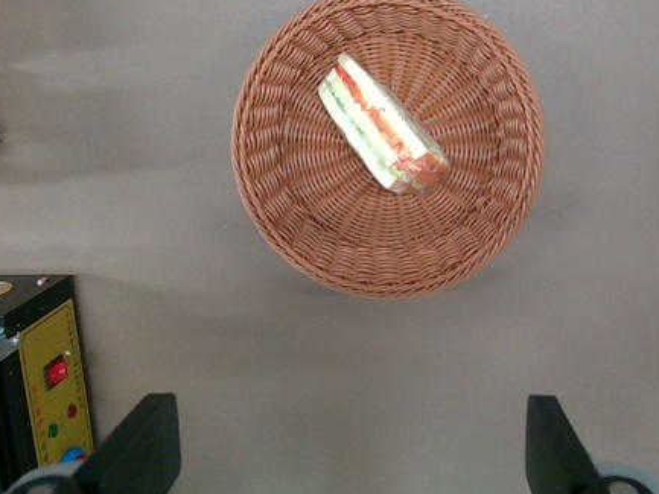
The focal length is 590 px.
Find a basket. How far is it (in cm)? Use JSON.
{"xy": [385, 240], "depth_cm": 61.7}
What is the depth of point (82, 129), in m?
0.605
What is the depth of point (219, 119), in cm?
60.3
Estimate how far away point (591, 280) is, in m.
0.643
